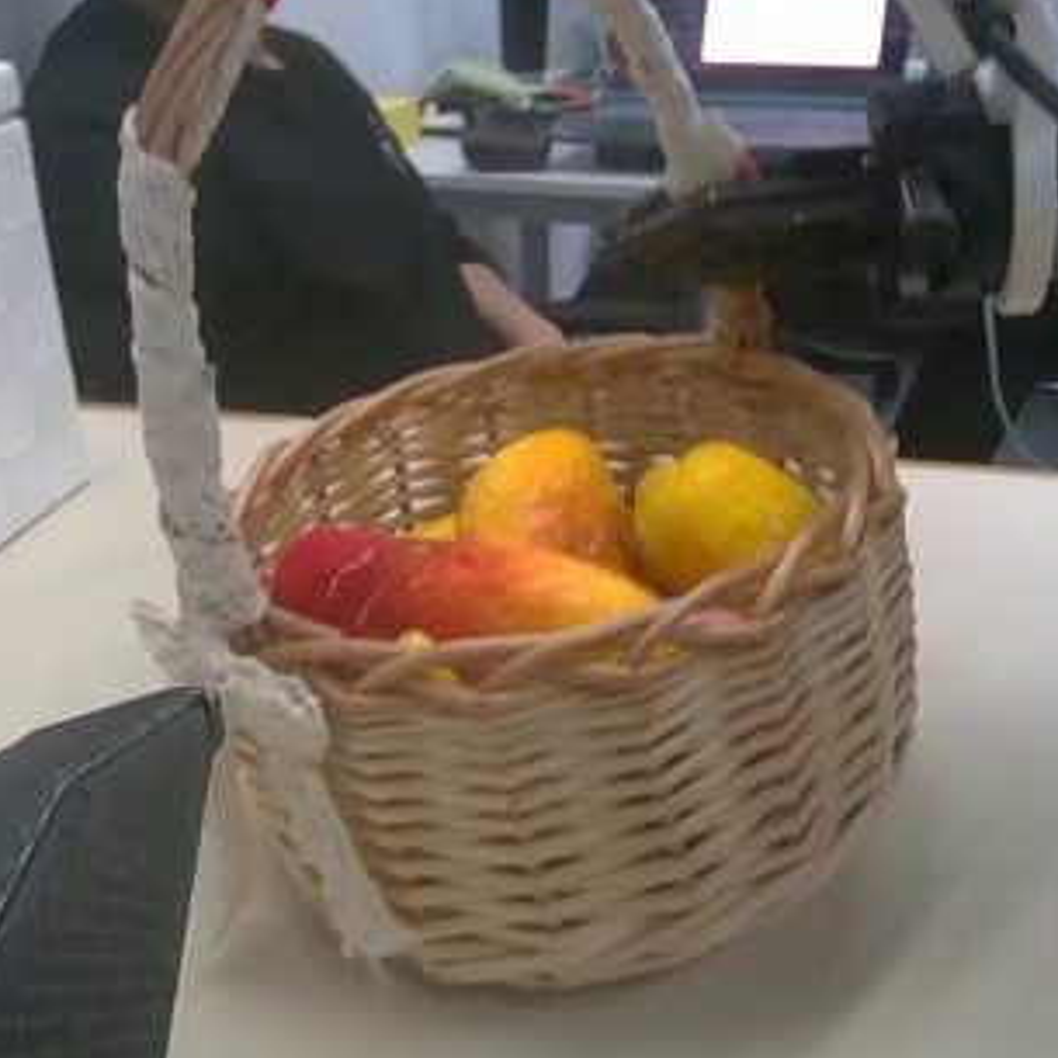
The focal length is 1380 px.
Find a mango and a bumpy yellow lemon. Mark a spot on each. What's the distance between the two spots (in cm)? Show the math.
Mango: pixel (546, 494), depth ≈ 38.3 cm
Bumpy yellow lemon: pixel (716, 511), depth ≈ 37.0 cm
Offset across the image ≈ 4.6 cm
Depth offset = 38.3 - 37.0 = 1.3 cm
Straight-line distance = sqrt(offset across the image^2 + depth offset^2) = sqrt(4.6^2 + 1.3^2) = 4.8 cm
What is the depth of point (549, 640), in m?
0.287
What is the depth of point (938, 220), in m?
0.340
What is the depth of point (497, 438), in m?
0.462
